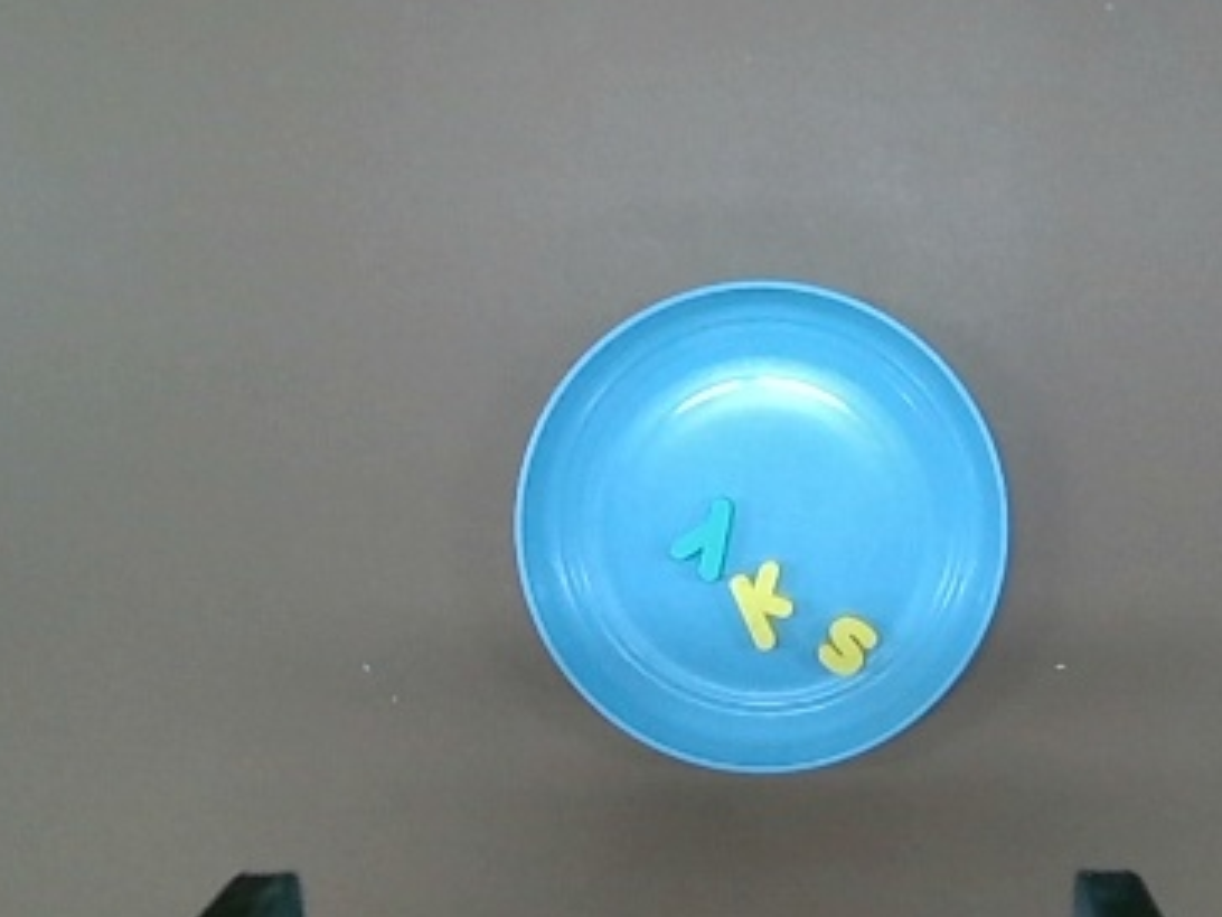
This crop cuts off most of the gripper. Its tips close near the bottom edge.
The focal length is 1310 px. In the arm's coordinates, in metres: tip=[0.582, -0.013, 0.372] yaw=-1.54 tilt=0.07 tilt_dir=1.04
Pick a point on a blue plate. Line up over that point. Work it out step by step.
Blue plate: pixel (699, 411)
Where the gripper would land: (806, 510)
Error right in the image ≈ -0.044 m
Error up in the image ≈ 0.041 m
Image right, in the arm's axes = (cos(yaw), sin(yaw)) = (cos(-1.54), sin(-1.54)) = (0.031, -1.000)
Image up, in the arm's axes = (-sin(yaw), cos(yaw)) = (1.000, 0.031)
Move = error right × image right + error up × image up = -0.044 × (0.031, -1.000) + 0.041 × (1.000, 0.031) = (0.040, 0.045) m
New position = tip + move = (0.582, -0.013) + (0.040, 0.045) = (0.622, 0.032) m
Distance to move = √(0.040² + 0.045²) = 0.060 m
Already lined up (within 0.02 m)? 0.060 ≥ 0.02, so no
